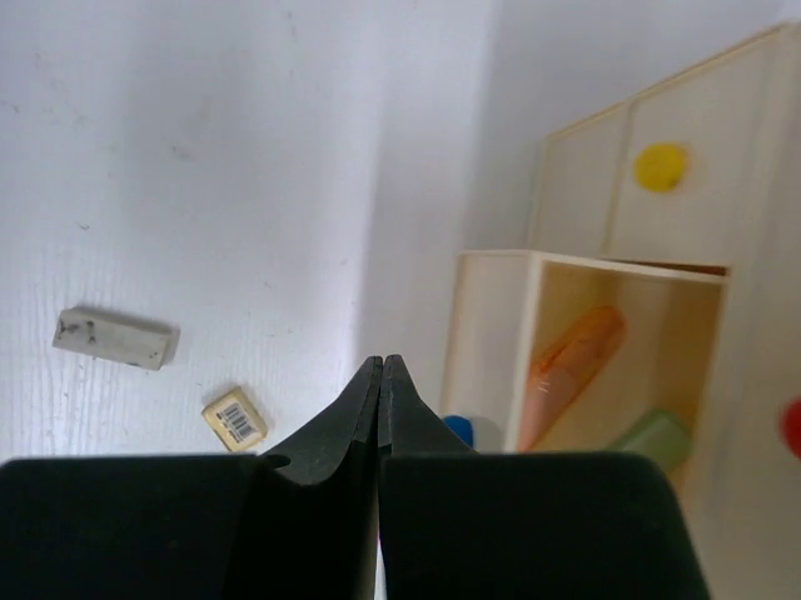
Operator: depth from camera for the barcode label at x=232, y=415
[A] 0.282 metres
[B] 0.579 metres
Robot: A
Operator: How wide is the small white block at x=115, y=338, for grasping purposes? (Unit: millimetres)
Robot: 23 millimetres.
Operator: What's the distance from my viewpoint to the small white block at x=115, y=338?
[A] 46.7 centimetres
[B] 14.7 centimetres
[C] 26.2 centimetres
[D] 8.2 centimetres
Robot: C
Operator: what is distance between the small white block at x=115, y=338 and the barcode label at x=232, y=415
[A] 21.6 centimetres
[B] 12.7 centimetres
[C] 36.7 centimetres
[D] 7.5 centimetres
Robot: D
